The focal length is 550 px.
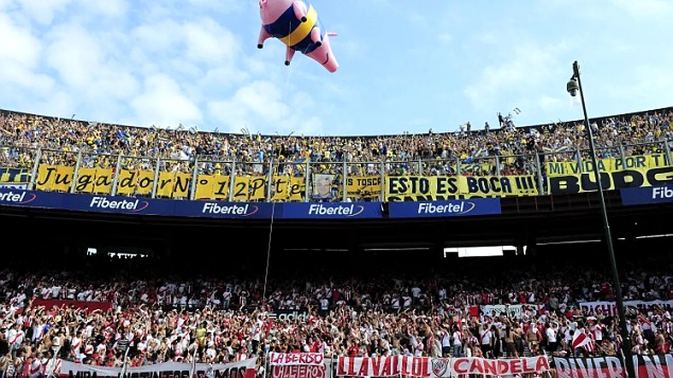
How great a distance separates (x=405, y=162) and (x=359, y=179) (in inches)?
88.5

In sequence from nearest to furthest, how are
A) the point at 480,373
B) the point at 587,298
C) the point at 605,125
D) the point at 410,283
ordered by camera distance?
the point at 480,373 < the point at 587,298 < the point at 410,283 < the point at 605,125

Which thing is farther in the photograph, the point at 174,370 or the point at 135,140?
the point at 135,140

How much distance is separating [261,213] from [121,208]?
629 centimetres

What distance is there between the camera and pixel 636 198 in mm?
22094

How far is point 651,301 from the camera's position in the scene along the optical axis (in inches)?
808

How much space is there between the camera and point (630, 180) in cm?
2250

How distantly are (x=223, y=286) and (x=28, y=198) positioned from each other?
9.52 metres

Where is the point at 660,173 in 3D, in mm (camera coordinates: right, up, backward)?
(13020, 624, -22125)

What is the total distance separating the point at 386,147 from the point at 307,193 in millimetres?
11371

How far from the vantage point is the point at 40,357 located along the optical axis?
1630 cm

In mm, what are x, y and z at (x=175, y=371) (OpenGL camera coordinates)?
(-4379, -4995, -14992)

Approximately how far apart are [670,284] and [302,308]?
48.8 feet

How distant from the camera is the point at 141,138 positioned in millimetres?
35812

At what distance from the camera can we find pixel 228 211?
25.1 metres

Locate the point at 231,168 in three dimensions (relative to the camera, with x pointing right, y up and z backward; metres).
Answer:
(-5.22, 1.03, -27.23)

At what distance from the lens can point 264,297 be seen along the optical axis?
82.0 ft

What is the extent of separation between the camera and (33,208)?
2488 cm

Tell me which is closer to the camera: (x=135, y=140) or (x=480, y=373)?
(x=480, y=373)

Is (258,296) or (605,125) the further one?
(605,125)

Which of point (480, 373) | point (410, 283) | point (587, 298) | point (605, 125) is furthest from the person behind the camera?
point (605, 125)

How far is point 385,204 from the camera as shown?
24.6 metres

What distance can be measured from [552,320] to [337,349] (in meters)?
7.14
